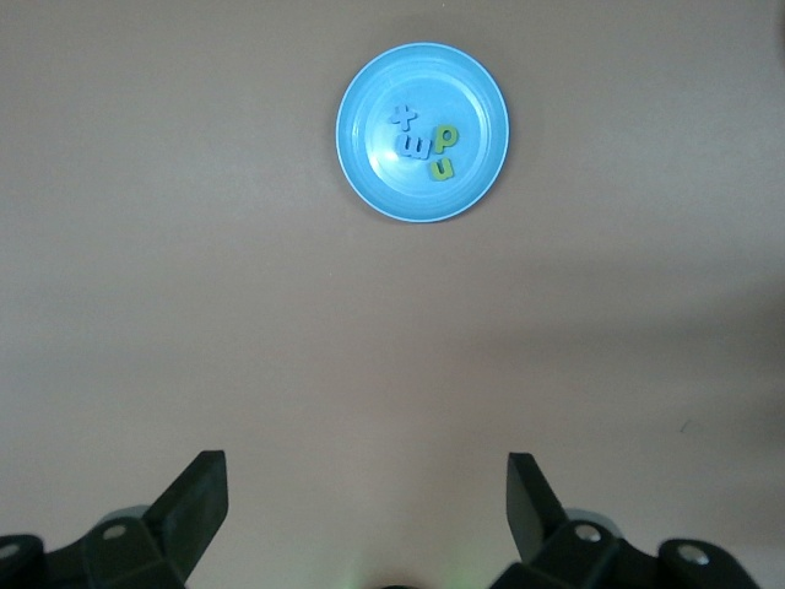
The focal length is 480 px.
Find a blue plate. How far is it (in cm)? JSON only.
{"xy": [423, 122], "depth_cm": 56.1}
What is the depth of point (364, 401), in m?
0.636
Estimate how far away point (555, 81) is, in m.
0.548
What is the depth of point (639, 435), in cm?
61.7
